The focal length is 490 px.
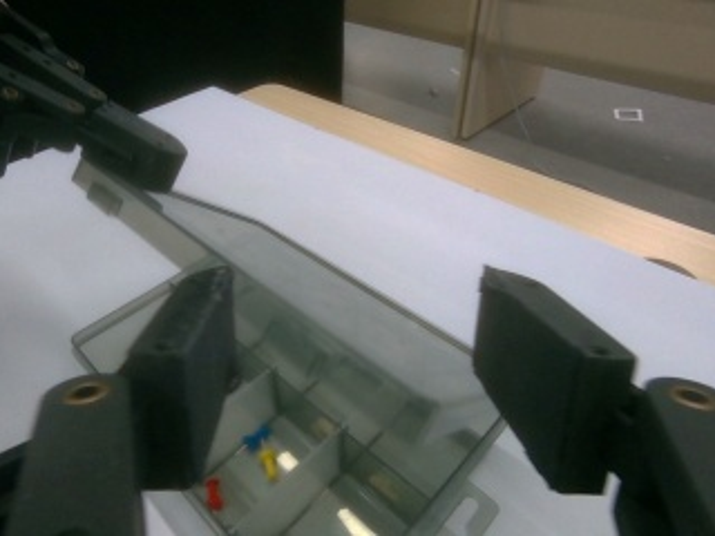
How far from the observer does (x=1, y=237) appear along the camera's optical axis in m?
0.379

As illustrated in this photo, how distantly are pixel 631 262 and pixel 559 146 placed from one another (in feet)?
5.509

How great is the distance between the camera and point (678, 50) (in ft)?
4.468

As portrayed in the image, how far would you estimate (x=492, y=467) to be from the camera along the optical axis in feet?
0.817

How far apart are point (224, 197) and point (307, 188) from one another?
7.5 centimetres

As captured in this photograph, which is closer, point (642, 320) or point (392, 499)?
point (392, 499)

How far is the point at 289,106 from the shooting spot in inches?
24.94

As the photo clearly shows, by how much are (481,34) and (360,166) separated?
4.601 ft

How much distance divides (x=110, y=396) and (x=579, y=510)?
240mm

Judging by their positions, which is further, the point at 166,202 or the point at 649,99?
the point at 649,99

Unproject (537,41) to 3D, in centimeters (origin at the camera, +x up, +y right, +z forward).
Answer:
(70.2, 55.2, 155.4)

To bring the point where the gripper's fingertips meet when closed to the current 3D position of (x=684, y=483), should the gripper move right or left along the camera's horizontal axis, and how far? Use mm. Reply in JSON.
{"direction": "right", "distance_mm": 37}

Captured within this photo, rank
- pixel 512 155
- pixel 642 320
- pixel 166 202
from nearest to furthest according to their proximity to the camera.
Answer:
pixel 166 202 < pixel 642 320 < pixel 512 155

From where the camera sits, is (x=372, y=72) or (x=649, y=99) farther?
(x=372, y=72)

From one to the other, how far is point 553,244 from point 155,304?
0.288 meters

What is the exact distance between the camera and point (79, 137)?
187 mm

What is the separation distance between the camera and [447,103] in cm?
215.4

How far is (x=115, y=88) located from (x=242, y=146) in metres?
0.535

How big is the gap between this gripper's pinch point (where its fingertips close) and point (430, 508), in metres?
0.119

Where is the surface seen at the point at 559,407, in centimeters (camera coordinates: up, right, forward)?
(-2.1, 3.1, 7.7)

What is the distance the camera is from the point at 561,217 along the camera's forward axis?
443 mm

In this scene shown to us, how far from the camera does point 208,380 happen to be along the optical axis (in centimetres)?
7.8

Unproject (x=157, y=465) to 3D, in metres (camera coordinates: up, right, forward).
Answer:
(-0.029, -0.029, 0.068)

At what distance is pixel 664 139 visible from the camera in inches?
76.15

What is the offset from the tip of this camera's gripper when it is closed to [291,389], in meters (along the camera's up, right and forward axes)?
(-0.053, -0.030, 0.121)

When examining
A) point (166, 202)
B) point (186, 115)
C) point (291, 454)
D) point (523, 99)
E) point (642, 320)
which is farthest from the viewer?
point (523, 99)

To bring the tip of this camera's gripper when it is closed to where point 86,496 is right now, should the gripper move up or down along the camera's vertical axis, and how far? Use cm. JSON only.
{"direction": "down", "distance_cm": 1.6}
